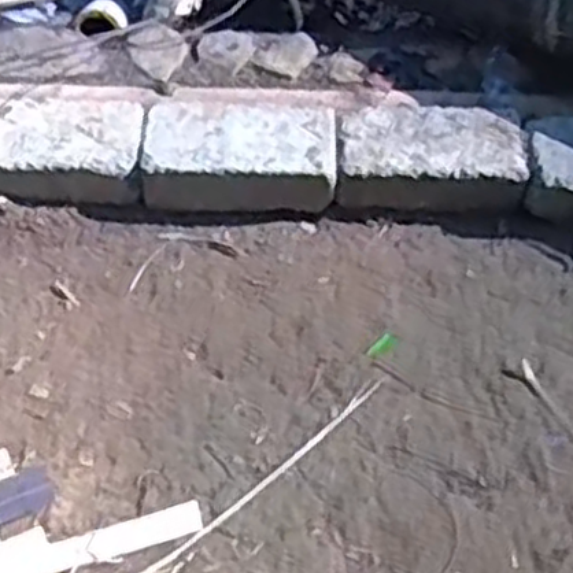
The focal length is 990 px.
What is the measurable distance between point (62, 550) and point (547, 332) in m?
0.524

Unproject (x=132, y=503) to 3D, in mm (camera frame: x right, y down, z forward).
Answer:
(-141, 199, 908)

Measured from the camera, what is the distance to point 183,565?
86.6 cm

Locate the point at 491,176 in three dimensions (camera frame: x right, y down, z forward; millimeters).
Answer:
(220, -118, 1061)

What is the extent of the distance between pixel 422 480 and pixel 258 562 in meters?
0.172

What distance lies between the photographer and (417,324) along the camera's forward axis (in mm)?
1026

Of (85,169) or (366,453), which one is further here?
(85,169)

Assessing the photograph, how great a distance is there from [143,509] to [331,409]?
0.203 m

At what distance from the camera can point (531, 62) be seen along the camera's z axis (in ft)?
3.908

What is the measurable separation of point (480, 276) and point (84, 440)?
448mm

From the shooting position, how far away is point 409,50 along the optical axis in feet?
3.916

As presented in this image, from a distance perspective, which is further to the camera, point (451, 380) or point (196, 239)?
point (196, 239)

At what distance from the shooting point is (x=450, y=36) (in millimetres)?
1221

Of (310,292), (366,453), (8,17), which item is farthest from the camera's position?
(8,17)

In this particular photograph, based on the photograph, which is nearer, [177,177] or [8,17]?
[177,177]

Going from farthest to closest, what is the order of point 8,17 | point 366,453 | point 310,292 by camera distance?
1. point 8,17
2. point 310,292
3. point 366,453

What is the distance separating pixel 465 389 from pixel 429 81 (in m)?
0.386

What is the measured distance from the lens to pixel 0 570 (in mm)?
857

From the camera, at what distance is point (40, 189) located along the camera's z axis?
106.6cm

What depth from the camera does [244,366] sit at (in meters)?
1.000

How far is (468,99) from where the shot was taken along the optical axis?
1146mm

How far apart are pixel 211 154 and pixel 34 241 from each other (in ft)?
0.697

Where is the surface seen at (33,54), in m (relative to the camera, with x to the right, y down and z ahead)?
(-0.299, -0.275, 1.182)
